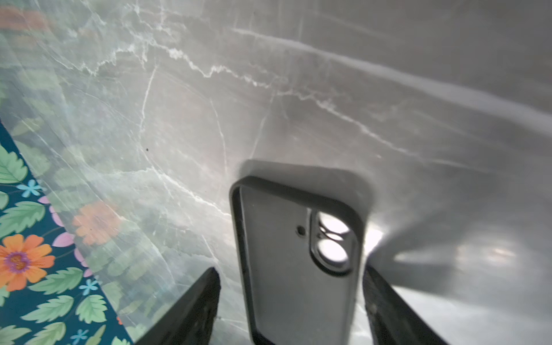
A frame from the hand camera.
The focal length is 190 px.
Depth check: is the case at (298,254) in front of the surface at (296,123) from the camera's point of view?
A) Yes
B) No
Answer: B) No
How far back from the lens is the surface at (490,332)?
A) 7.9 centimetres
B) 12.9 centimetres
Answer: A) 7.9 centimetres
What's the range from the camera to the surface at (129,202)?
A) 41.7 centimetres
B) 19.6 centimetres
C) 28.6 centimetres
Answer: B) 19.6 centimetres
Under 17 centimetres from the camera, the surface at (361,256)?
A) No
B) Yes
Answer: B) Yes
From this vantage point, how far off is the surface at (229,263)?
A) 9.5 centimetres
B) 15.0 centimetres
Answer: B) 15.0 centimetres
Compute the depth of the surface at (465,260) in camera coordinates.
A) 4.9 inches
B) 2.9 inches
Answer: B) 2.9 inches
